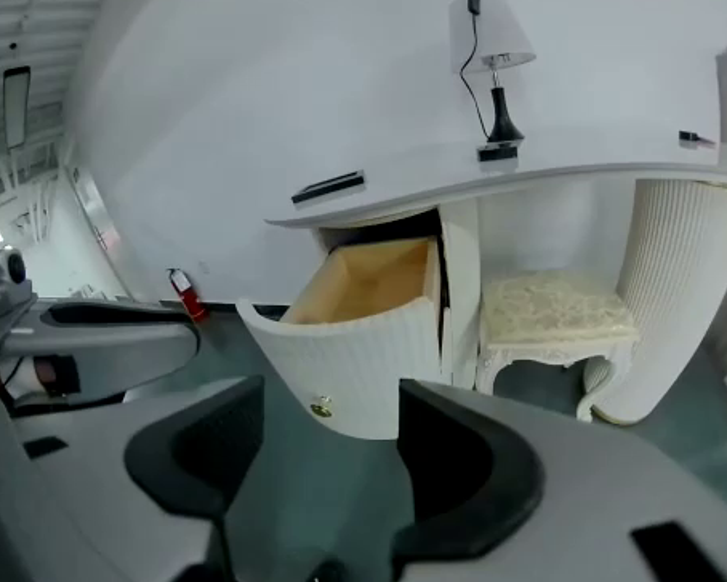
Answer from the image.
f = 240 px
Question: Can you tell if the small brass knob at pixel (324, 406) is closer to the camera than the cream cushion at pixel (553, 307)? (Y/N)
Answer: Y

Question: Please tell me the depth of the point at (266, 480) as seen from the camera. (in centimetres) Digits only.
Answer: 73.2

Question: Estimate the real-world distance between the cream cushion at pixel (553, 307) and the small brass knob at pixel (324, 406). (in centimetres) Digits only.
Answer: 53.1

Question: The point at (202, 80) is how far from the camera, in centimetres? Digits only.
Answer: 70.8

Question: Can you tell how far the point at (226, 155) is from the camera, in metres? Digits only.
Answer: 0.919

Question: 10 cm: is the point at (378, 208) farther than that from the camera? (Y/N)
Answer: Y

